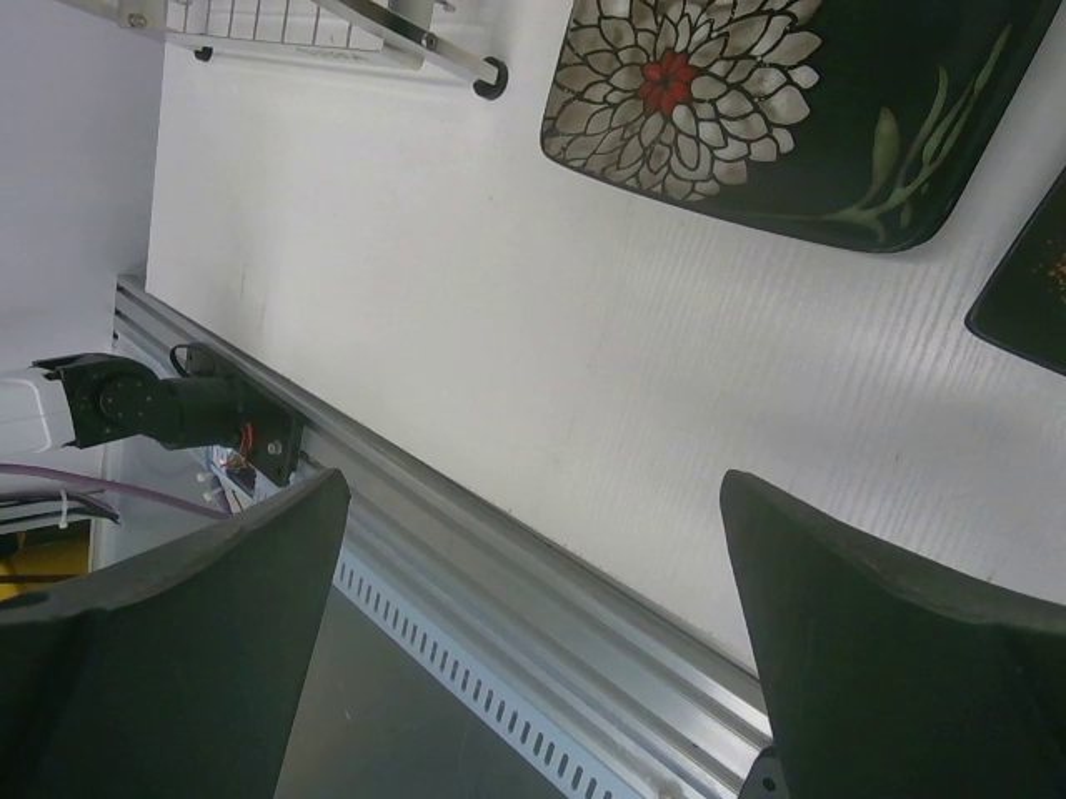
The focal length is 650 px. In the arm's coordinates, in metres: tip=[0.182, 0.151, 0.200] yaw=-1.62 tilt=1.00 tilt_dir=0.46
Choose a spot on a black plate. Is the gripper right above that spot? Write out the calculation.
Black plate: pixel (1020, 312)
Spot straight below the gripper: (783, 424)
Error right in the picture: about 0.088 m
Error up in the picture: about 0.046 m
Picture right, in the arm's axes = (cos(yaw), sin(yaw)) = (cos(-1.62), sin(-1.62)) = (-0.049, -0.999)
Picture up, in the arm's axes = (-sin(yaw), cos(yaw)) = (0.999, -0.049)
Move = error right * picture right + error up * picture up = 0.088 * (-0.049, -0.999) + 0.046 * (0.999, -0.049) = (0.042, -0.090) m
New position = tip + move = (0.182, 0.151) + (0.042, -0.090) = (0.224, 0.061) m
Length of the move = sqrt(0.042^2 + (-0.090)^2) = 0.099 m
Lined up (within 0.02 m)? 0.099 >= 0.02, so no
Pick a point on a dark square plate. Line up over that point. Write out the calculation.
Dark square plate: pixel (835, 124)
Spot straight below the gripper: (783, 424)
Error right in the picture: about 0.025 m
Error up in the picture: about 0.126 m
Picture right, in the arm's axes = (cos(yaw), sin(yaw)) = (cos(-1.62), sin(-1.62)) = (-0.049, -0.999)
Picture up, in the arm's axes = (-sin(yaw), cos(yaw)) = (0.999, -0.049)
Move = error right * picture right + error up * picture up = 0.025 * (-0.049, -0.999) + 0.126 * (0.999, -0.049) = (0.125, -0.031) m
New position = tip + move = (0.182, 0.151) + (0.125, -0.031) = (0.307, 0.120) m
Length of the move = sqrt(0.125^2 + (-0.031)^2) = 0.129 m
Lined up before moving (within 0.02 m)? 0.129 >= 0.02, so no
